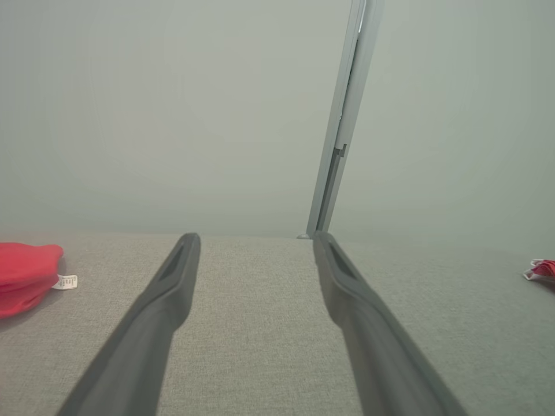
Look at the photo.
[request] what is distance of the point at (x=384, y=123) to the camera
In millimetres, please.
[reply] 753 millimetres
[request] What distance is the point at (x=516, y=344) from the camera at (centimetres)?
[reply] 30.9 centimetres
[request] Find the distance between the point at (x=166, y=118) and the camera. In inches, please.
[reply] 25.1 inches
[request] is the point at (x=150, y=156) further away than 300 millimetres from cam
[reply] yep
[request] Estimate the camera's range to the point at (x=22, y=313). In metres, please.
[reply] 0.253 metres
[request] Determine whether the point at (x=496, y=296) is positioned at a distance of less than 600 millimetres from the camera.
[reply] yep
